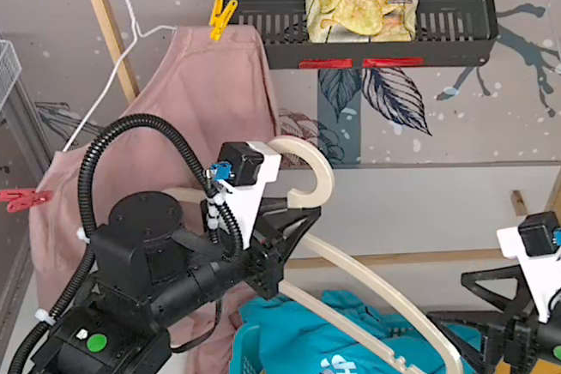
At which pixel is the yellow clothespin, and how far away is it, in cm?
(221, 14), 78.3 cm
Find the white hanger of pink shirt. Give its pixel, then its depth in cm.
(140, 31), 68.3 cm
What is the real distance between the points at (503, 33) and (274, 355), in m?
0.675
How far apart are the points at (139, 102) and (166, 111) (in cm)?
4.1
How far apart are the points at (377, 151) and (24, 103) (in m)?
0.671
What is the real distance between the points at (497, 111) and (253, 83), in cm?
55.2
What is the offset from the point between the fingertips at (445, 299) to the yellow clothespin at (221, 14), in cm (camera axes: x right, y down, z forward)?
-25.1, -34.0, 14.4
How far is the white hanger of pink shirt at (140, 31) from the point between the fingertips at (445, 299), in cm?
43.7
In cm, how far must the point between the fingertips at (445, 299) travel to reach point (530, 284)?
10.8
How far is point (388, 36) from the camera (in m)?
0.893
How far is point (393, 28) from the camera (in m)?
0.887
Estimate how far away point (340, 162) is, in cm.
126.4
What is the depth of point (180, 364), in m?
0.951
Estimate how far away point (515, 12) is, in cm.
105.5
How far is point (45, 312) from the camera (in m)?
0.518
